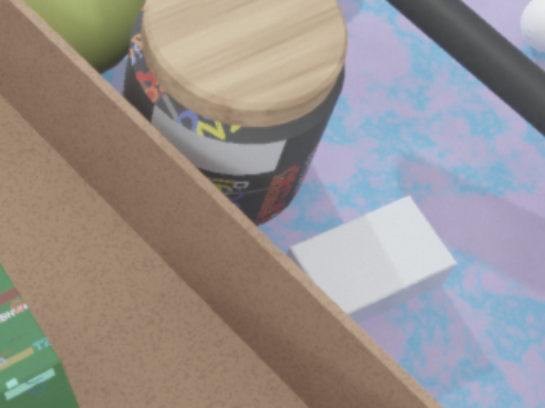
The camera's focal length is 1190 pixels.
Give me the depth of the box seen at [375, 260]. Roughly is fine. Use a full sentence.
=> From the lens, the box seen at [375, 260] is about 0.51 m away.
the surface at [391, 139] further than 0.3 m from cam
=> yes
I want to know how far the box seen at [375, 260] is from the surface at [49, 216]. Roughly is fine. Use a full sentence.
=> The 3D distance between the box seen at [375, 260] and the surface at [49, 216] comes to 0.14 m.
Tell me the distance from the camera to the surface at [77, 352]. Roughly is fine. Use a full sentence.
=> The z-distance from the camera to the surface at [77, 352] is 0.48 m.
